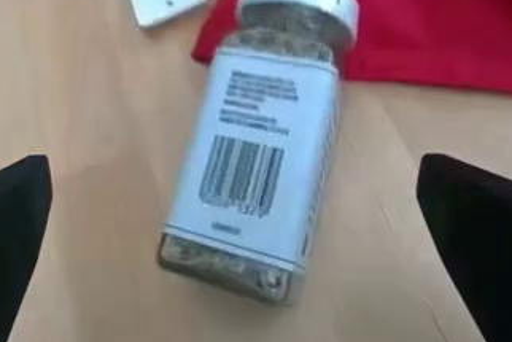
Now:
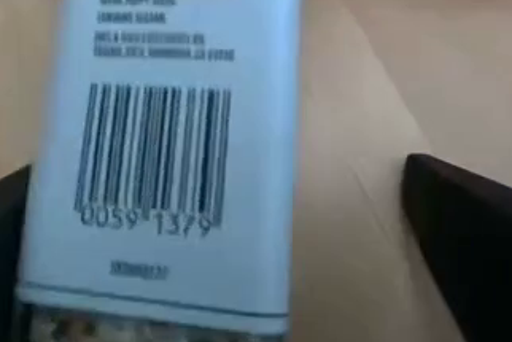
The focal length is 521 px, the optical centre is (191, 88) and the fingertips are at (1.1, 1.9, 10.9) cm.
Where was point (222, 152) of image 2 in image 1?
[275, 179]
